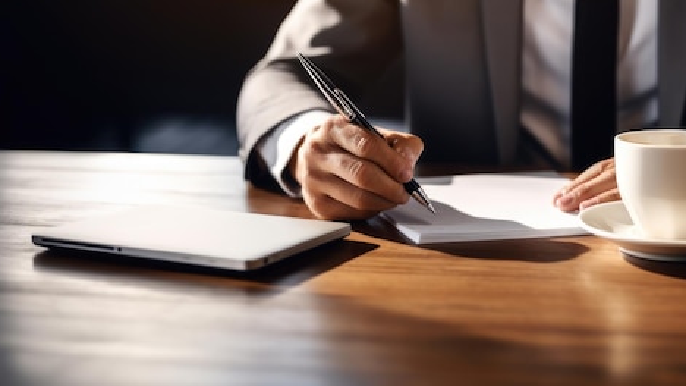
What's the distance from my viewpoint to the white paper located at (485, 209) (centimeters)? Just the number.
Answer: 137.6
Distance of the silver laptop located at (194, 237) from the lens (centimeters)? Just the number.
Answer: 124.1
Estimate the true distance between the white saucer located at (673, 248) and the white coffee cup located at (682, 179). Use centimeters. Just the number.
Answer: 5.2
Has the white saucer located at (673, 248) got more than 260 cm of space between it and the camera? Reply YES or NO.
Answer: NO
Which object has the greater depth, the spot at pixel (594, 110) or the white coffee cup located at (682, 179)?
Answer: spot at pixel (594, 110)
